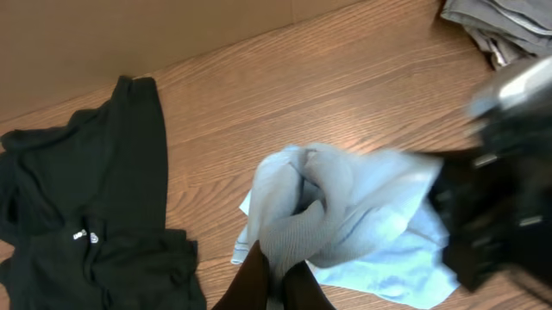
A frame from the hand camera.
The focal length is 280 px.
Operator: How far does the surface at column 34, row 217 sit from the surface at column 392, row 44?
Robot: 71.0 centimetres
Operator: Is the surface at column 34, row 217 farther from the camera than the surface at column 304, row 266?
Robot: yes
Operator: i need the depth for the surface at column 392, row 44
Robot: 50.4 centimetres
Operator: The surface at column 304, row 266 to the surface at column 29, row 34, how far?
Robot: 51.1 centimetres
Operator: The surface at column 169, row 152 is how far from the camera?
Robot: 51.1 centimetres
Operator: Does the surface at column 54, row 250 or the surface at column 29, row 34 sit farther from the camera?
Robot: the surface at column 54, row 250
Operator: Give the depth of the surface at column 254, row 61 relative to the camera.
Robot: 53.0 centimetres
